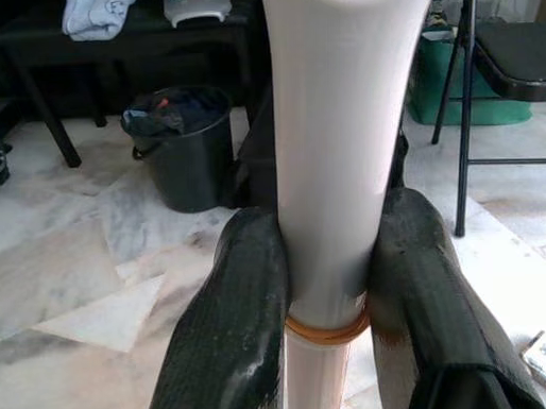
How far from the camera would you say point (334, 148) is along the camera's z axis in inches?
2.71

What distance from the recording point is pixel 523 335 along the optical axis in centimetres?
79.8

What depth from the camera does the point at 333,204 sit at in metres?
0.075

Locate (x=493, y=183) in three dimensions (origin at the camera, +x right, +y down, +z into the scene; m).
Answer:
(0.586, -0.057, 1.104)

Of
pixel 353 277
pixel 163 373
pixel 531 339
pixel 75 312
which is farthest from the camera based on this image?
pixel 75 312

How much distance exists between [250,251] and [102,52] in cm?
116.5

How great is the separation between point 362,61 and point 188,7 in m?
1.073

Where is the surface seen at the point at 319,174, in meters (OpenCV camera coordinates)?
(0.008, -0.005, 0.072)

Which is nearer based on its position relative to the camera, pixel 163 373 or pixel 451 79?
pixel 163 373

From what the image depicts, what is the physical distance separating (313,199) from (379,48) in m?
0.027

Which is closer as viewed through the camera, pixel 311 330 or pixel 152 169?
pixel 311 330

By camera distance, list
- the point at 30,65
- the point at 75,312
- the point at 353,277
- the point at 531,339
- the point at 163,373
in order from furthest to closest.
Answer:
the point at 30,65 > the point at 75,312 > the point at 531,339 > the point at 353,277 > the point at 163,373

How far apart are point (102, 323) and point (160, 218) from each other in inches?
12.60

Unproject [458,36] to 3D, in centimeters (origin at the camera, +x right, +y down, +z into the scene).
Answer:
(43.9, -39.8, 98.7)

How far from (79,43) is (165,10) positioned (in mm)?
232

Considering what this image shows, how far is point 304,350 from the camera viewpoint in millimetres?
104

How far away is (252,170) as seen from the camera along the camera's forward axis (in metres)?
0.935

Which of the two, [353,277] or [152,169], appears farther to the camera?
[152,169]

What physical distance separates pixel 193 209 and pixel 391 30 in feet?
3.631

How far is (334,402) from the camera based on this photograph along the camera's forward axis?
0.134 meters

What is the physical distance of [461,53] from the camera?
1067 millimetres

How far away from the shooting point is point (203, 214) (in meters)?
1.144

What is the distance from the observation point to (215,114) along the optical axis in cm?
105.7
